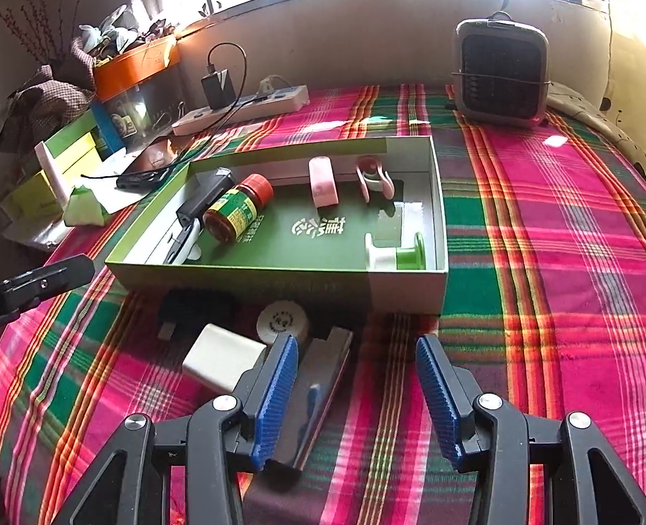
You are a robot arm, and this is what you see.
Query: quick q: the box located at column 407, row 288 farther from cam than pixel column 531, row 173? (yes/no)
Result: No.
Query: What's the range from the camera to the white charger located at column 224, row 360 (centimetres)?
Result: 14.5 centimetres.
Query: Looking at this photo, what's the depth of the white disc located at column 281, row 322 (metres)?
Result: 0.156 metres.
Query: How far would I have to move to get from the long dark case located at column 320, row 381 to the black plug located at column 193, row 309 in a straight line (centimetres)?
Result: 9.4 centimetres.
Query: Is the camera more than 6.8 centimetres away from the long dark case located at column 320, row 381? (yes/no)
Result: Yes.
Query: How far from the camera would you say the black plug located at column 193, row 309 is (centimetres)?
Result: 18.2 centimetres.
